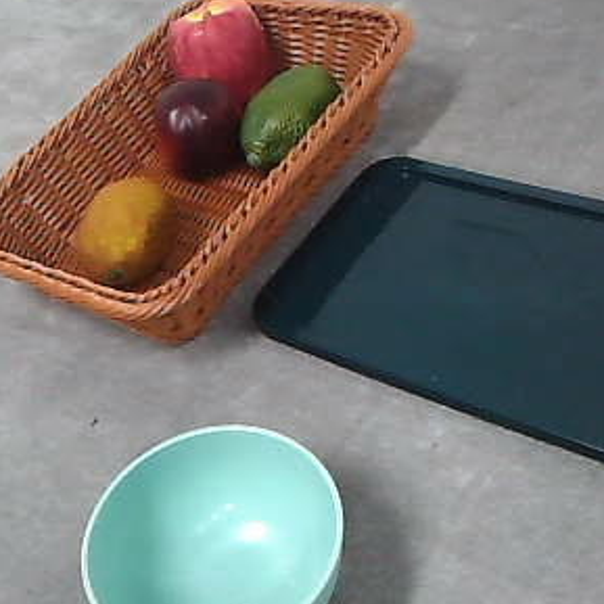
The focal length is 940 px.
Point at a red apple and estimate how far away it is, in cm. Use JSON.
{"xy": [216, 42], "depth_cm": 63.4}
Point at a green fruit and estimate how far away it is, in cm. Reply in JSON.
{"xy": [285, 107], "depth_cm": 58.9}
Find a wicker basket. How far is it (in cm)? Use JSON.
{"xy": [15, 230], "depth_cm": 62.5}
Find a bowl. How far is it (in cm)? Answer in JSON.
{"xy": [220, 523], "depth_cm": 46.0}
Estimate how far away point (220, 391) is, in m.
0.539
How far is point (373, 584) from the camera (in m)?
0.440
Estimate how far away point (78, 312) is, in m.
0.614
